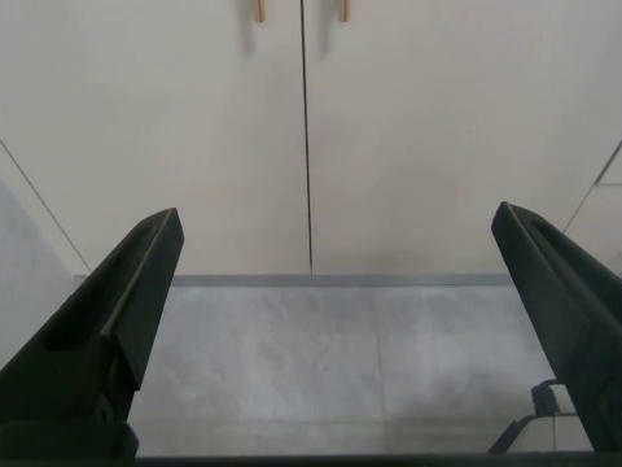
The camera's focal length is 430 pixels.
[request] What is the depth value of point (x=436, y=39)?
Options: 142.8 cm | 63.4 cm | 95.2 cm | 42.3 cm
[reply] 42.3 cm
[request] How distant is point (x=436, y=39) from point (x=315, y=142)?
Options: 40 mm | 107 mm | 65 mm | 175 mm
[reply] 175 mm
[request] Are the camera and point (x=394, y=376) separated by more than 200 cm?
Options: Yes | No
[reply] No
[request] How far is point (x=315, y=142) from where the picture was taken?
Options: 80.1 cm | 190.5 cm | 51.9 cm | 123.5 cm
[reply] 51.9 cm
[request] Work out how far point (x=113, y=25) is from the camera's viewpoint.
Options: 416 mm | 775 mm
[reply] 416 mm
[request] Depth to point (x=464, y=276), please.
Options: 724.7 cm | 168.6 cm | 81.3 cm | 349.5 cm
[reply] 81.3 cm
